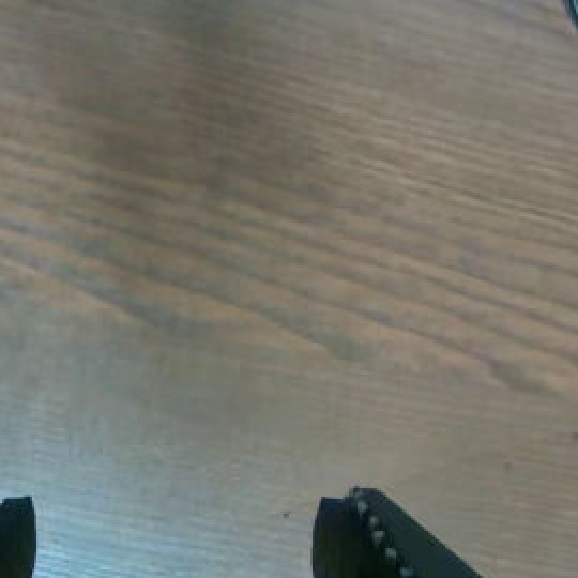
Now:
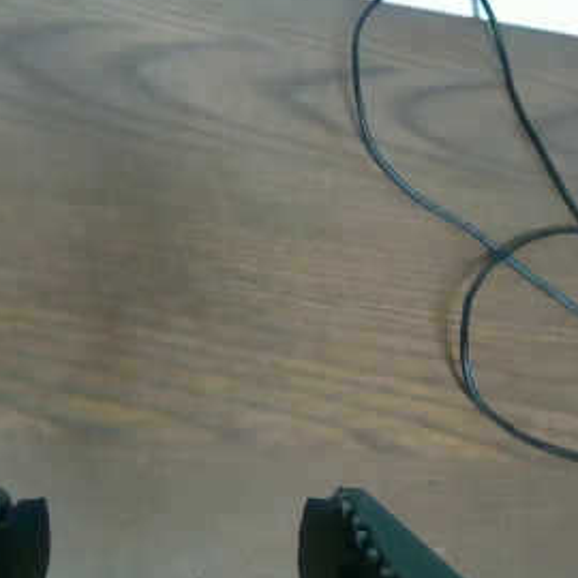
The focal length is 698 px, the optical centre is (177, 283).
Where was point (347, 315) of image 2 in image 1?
[506, 218]
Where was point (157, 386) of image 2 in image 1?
[260, 281]
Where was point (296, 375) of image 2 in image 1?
[432, 286]
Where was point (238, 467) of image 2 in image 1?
[347, 390]
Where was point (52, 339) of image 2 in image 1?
[138, 209]
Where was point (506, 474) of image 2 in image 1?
out of view
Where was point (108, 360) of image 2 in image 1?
[204, 243]
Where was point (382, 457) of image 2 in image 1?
[521, 397]
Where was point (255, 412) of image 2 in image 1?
[376, 325]
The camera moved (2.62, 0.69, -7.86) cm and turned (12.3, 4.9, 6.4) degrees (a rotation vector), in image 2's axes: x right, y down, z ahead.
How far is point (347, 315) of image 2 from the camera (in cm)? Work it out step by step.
In image 1: (506, 218)
Lens distortion: small
Corrected for the turn = (506, 218) rotated by (-12.3, -4.9, -6.4) degrees = (434, 336)
Disparity in x = 434 − 347 = 87 px
Pixels from centre = 434 − 177 = 257 px
Depth = (focal length × move right − pixels from centre × move ahead) ÷ disparity = (698 × 2.62 − 257 × (-7.86)) ÷ 87 = (1828.76 − (-2020.02)) ÷ 87 = 3848.78 ÷ 87 = 44.2 cm
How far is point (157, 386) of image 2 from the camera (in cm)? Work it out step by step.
In image 1: (260, 281)
Lens distortion: small
Corrected for the turn = (260, 281) rotated by (-12.3, -4.9, -6.4) degrees = (209, 426)
Disparity in x = 209 − 157 = 52 px
Pixels from centre = 209 − 177 = 32 px
Depth = (focal length × move right − pixels from centre × move ahead) ÷ disparity = (698 × 2.62 − 32 × (-7.86)) ÷ 52 = (1828.76 − (-251.52)) ÷ 52 = 2080.28 ÷ 52 = 40.0 cm
